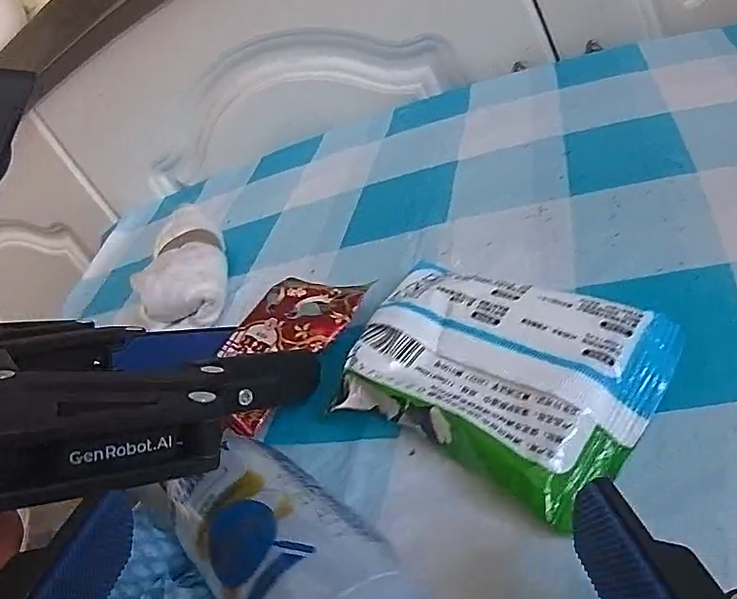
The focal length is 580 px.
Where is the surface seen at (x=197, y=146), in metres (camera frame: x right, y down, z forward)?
(-0.139, -0.127, 0.451)

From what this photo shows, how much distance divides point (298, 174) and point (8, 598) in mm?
337

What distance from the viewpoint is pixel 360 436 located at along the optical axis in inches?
7.47

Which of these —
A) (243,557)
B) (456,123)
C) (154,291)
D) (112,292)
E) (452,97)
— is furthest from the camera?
(112,292)

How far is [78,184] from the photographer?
49.9 cm

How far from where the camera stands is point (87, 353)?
19.6cm

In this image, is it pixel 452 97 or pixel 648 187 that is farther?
pixel 452 97

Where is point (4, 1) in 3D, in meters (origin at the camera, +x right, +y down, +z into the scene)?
(-0.360, -0.304, 0.438)

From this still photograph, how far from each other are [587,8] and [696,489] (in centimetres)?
31.4

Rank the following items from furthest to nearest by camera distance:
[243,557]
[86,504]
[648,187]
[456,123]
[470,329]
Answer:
[456,123]
[648,187]
[470,329]
[243,557]
[86,504]

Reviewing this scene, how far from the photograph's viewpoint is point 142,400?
0.130m

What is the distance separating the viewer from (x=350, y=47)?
14.80 inches

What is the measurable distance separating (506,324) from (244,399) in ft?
0.273

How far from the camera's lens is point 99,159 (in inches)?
18.74

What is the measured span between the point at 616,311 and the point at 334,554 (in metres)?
0.107

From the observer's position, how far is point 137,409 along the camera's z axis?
0.405 feet

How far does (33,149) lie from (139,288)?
314 mm

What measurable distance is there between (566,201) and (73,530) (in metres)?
0.214

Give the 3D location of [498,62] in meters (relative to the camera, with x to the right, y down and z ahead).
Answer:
(0.088, -0.161, 0.364)

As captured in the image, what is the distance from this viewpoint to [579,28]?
13.14 inches

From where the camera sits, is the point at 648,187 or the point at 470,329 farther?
the point at 648,187

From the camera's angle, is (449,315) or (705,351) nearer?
(705,351)

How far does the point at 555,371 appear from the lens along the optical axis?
0.508ft
